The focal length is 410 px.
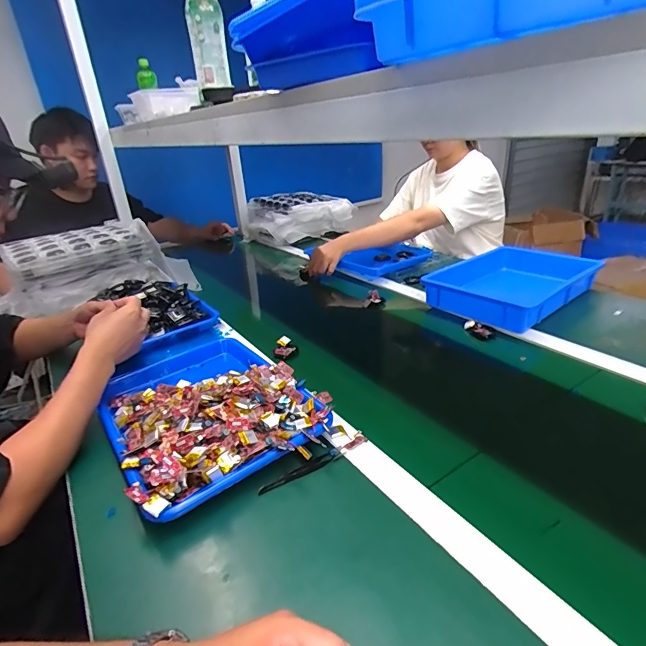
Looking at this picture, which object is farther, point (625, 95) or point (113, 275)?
point (113, 275)

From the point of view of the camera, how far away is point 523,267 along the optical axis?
102.1 centimetres

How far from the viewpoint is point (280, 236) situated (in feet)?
4.48

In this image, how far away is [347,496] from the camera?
0.45 metres

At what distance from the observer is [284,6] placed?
1.231 feet

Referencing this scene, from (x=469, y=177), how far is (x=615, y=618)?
1.06m

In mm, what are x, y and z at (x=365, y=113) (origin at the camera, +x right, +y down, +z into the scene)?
(38, -189, 371)

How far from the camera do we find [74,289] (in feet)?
3.16

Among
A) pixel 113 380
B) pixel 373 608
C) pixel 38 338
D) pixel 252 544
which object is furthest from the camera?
pixel 38 338

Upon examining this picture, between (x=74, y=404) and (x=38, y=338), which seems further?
(x=38, y=338)

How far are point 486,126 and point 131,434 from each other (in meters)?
0.51

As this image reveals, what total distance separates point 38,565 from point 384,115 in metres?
0.73

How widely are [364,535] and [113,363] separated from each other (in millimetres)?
441

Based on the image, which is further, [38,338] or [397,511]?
[38,338]

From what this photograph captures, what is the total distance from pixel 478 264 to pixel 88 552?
931 mm

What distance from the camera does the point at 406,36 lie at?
0.28 m

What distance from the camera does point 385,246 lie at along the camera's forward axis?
44.22 inches

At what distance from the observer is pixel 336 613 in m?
0.35

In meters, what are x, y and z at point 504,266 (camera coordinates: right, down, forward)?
(0.454, -0.140, 1.027)

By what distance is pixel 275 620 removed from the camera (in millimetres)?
280

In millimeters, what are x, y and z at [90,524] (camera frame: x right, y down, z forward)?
(-259, 224, 459)

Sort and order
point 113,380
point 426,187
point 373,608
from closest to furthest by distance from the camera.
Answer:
point 373,608
point 113,380
point 426,187

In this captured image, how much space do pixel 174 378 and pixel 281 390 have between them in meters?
0.23
